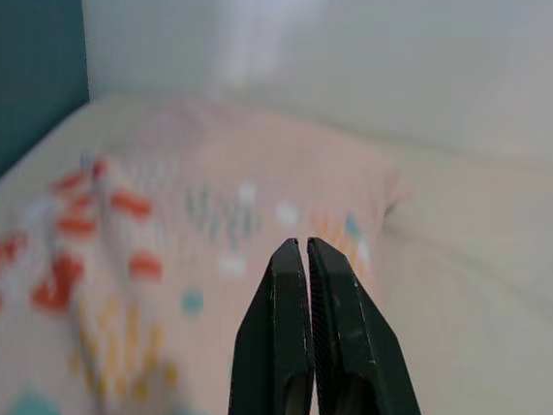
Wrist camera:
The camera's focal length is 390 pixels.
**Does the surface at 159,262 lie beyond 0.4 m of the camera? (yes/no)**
No.

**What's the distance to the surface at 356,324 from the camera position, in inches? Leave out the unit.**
3

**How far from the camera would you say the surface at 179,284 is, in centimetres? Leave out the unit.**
22

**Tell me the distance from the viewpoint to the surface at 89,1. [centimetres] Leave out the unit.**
79

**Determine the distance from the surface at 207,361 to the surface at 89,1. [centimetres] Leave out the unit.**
85

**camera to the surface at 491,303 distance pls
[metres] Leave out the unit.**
0.52

